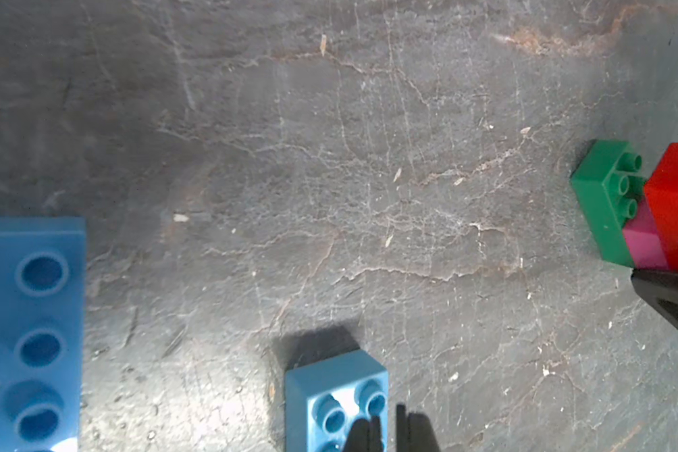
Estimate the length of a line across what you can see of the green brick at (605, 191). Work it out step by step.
Actual size: about 5.8 cm
Opposite edges: (598, 248), (613, 141)
Apparent size = sqrt((613 - 598)^2 + (248 - 141)^2) = 108 px
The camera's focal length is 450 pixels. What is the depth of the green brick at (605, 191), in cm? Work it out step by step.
Depth = focal length * actual size / apparent size = 450 * 5.8 / 108 = 24.2 cm
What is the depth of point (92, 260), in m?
0.122
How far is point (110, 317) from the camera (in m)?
0.126
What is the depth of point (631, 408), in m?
0.310
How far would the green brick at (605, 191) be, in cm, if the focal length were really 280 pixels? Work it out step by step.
Depth = focal length * actual size / apparent size = 280 * 5.8 / 108 = 15.0 cm
